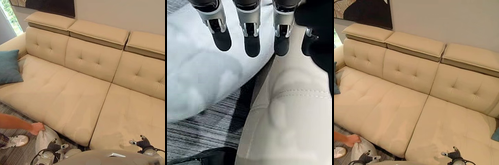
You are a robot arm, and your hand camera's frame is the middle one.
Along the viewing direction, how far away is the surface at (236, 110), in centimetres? around 63.3 centimetres
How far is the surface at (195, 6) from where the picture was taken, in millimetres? around 132 millimetres
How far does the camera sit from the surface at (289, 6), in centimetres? around 13.6 centimetres
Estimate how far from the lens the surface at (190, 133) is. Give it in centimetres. around 59.2 centimetres
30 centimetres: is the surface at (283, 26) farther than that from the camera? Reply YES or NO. NO
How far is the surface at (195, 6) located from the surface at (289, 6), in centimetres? around 6.1 centimetres
